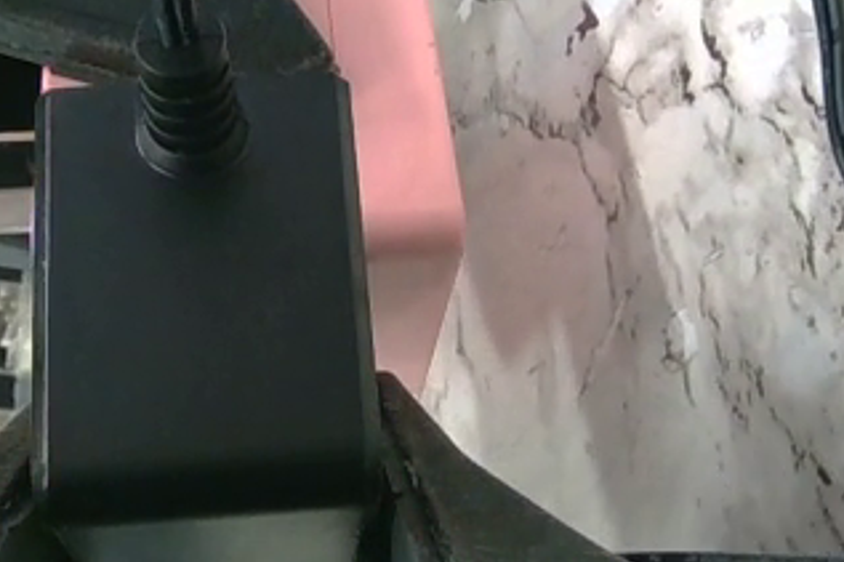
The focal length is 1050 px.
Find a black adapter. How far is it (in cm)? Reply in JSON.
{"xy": [206, 414], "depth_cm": 9.0}
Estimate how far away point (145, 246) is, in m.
0.10
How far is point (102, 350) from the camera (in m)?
0.09
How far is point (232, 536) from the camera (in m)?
0.09
